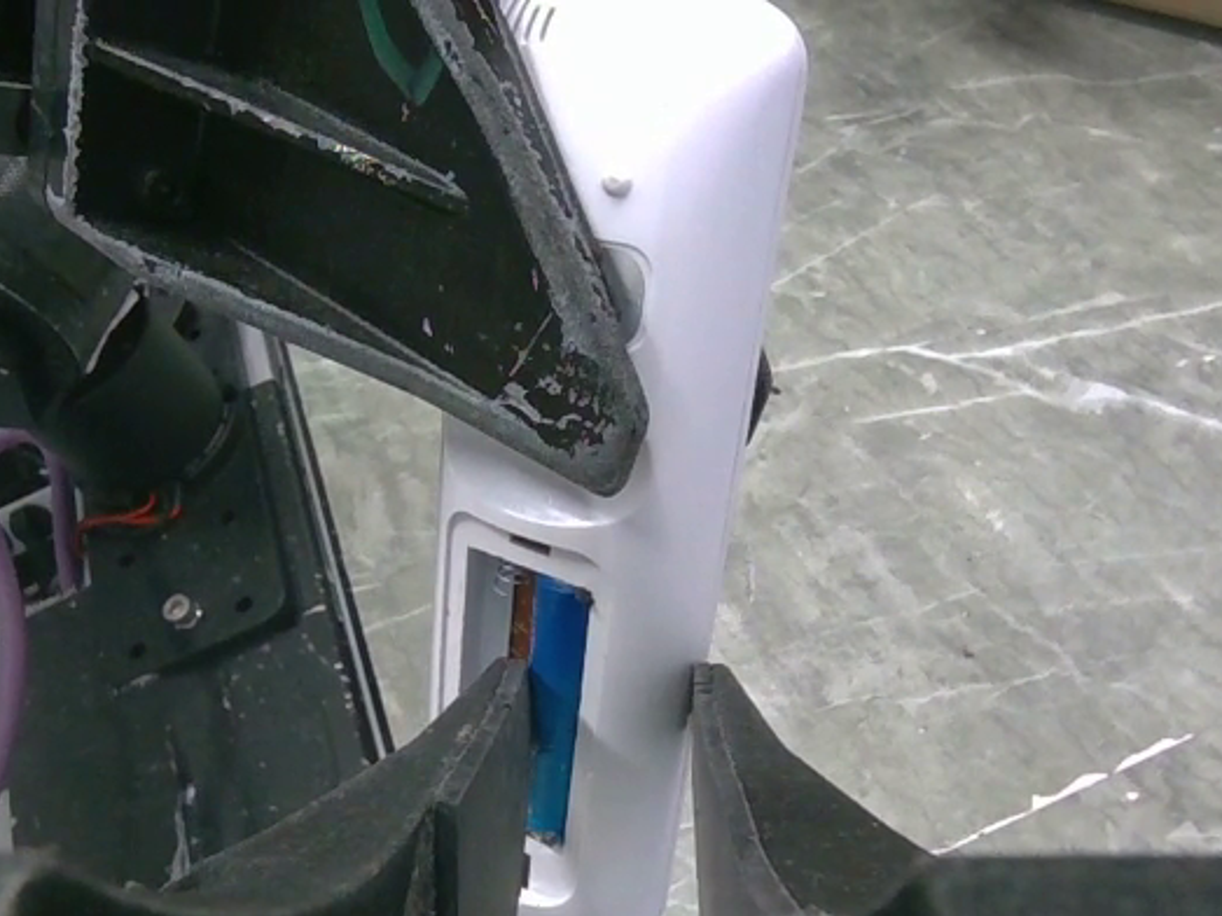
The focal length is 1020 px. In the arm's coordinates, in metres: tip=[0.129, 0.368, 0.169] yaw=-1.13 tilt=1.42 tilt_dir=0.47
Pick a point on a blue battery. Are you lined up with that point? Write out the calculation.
Blue battery: pixel (559, 597)
Spot straight below the gripper: (610, 683)
Offset right in the image ≈ -0.005 m
Offset up in the image ≈ 0.007 m
Image right, in the arm's axes = (cos(yaw), sin(yaw)) = (cos(-1.13), sin(-1.13)) = (0.427, -0.904)
Image up, in the arm's axes = (-sin(yaw), cos(yaw)) = (0.904, 0.427)
Move = offset right × image right + offset up × image up = -0.005 × (0.427, -0.904) + 0.007 × (0.904, 0.427) = (0.004, 0.008) m
New position = tip + move = (0.129, 0.368) + (0.004, 0.008) = (0.133, 0.376) m
Distance to move = √(0.004² + 0.008²) = 0.009 m
Lined up (within 0.02 m)? 0.009 < 0.02, so yes
